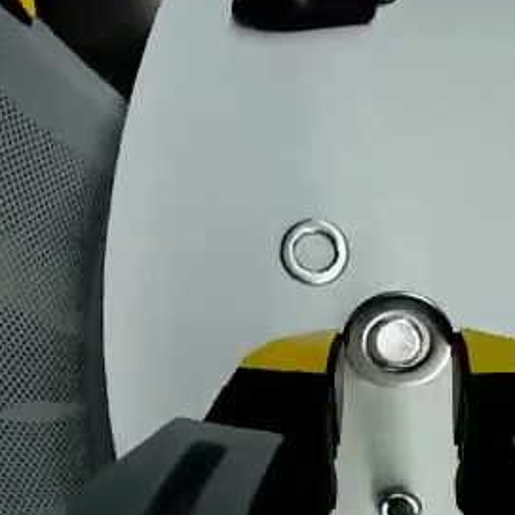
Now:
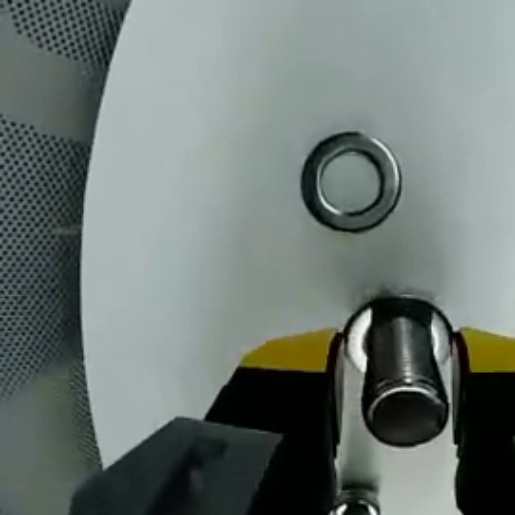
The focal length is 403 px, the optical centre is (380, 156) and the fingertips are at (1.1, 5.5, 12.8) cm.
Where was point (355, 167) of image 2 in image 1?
[316, 243]
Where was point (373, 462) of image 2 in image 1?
[374, 464]
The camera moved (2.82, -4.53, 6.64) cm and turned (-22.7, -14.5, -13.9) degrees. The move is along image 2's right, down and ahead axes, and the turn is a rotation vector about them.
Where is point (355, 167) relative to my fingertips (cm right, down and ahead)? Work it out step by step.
Match in image 1: (316, 243)
Lens distortion: small
Without the rotation = (316, 243) rotated by (22.7, 14.5, 13.9) degrees = (420, 77)
Shift in y = 77 − 167 = -90 px
Pixels from centre = 77 − 156 = -79 px
Depth = (focal length × move down − pixels from centre × move ahead) / shift = (403 × (-4.53) − (-79) × 6.64) / (-90) = (-1825.59 − (-524.56)) / (-90) = -1301.03 / (-90) = 14.5 cm
Right of the camera = (x − centre x) × depth / focal length = (355 − 380) × 14.5 / 403 = -0.9 cm
Down from the camera = (y − centre y) × depth / focal length = (167 − 156) × 14.5 / 403 = 0.4 cm
Offset = (right, down, depth) − fingertips = (-0.9, 0.4, 14.5) − (1.1, 5.5, 12.8) = (-2.0, -5.1, 1.7) cm
Is that point where the fingertips would close? no
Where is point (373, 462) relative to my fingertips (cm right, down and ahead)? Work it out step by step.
Match in image 1: (374, 464)
Lens distortion: noticeable, but triangulation still works here
Without the rotation = (374, 464) rotated by (22.7, 14.5, 13.9) degrees = (425, 267)
Shift in y = 267 − 462 = -195 px
Pixels from centre = 267 − 156 = 111 px
Depth = (focal length × move down − pixels from centre × move ahead) / shift = (403 × (-4.53) − 111 × 6.64) / (-195) = (-1825.59 − 737.04) / (-195) = -2562.63 / (-195) = 13.1 cm
Right of the camera ≈ -0.3 cm
Down from the camera ≈ 12.7 cm
Offset = (right, down, depth) − fingertips = (-0.3, 12.7, 13.1) − (1.1, 5.5, 12.8) = (-1.4, 7.2, 0.3) cm
Is that point where the fingertips would close? no
